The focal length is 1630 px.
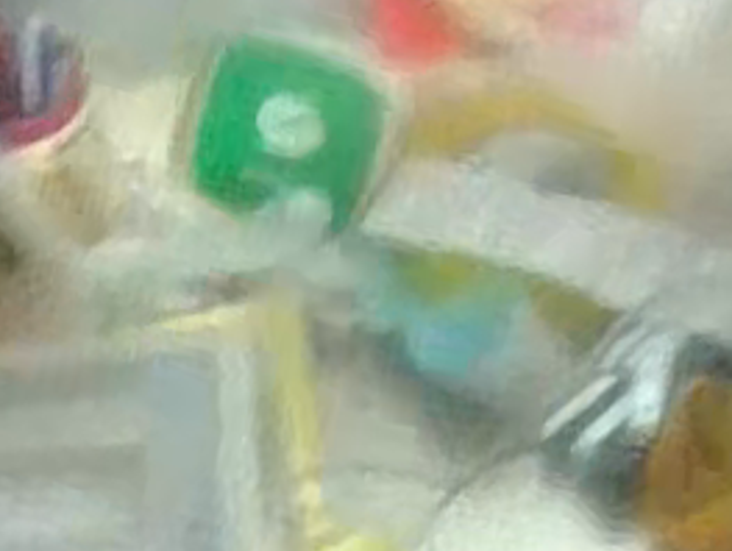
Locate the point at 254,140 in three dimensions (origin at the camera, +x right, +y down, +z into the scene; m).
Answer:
(-0.056, -0.068, 0.825)

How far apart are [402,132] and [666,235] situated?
14.2 cm

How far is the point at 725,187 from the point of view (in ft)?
2.683

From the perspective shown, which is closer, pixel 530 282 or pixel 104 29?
pixel 530 282

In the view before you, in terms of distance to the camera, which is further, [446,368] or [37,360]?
[446,368]

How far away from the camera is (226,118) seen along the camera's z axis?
83.2cm

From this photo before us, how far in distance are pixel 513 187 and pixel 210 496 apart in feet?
1.639

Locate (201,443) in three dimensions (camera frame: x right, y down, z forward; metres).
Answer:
(-0.034, 0.035, 0.348)

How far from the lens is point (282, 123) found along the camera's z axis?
0.821 meters

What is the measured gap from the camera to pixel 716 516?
69.4 cm

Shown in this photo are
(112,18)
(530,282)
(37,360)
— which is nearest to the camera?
(37,360)

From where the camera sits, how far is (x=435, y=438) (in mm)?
773

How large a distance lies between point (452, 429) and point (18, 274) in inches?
8.30

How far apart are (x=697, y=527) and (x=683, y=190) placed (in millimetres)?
197

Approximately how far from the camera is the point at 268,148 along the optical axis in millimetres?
822

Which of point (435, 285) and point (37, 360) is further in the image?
point (435, 285)

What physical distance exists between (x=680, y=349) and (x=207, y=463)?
0.434m

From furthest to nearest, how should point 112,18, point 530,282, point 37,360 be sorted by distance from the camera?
point 112,18
point 530,282
point 37,360

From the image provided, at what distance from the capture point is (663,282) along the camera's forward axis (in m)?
0.764

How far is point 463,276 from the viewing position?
768 millimetres

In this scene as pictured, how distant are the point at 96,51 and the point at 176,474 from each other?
540mm

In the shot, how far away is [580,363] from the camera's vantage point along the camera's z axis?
75.9 centimetres

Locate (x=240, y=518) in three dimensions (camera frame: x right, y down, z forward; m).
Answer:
(-0.026, 0.051, 0.349)
